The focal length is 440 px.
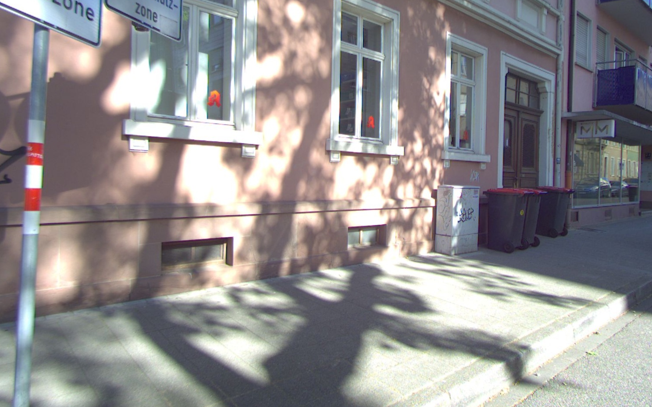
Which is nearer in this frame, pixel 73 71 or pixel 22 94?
pixel 22 94

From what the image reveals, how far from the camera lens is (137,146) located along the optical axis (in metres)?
4.20

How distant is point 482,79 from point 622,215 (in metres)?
8.79

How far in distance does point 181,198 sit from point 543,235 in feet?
25.3

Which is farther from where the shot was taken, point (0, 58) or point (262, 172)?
point (262, 172)

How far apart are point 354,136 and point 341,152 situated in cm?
48

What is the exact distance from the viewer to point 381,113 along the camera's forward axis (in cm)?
650

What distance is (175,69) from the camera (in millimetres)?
4988

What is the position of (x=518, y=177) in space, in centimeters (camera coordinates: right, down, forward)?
(427, -56, 949)

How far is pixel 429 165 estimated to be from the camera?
23.2ft

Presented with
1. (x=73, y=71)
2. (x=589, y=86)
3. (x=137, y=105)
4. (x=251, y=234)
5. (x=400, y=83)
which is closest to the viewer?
(x=73, y=71)

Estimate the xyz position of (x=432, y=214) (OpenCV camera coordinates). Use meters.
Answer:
(1.75, 0.16, 7.11)

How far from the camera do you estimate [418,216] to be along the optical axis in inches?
271

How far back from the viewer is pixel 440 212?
23.4 feet

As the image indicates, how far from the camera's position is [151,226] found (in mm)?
4254

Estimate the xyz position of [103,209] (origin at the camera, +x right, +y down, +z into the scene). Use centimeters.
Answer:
(-199, 5, 396)

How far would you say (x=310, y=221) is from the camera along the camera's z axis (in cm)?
551

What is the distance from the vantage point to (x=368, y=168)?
6193 mm

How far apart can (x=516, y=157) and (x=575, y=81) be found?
3.18 metres

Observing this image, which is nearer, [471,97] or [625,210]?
[471,97]

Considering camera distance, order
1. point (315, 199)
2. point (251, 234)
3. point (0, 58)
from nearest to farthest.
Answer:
point (0, 58) < point (251, 234) < point (315, 199)

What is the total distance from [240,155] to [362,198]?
194 cm

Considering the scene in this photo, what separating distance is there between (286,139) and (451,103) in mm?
4537
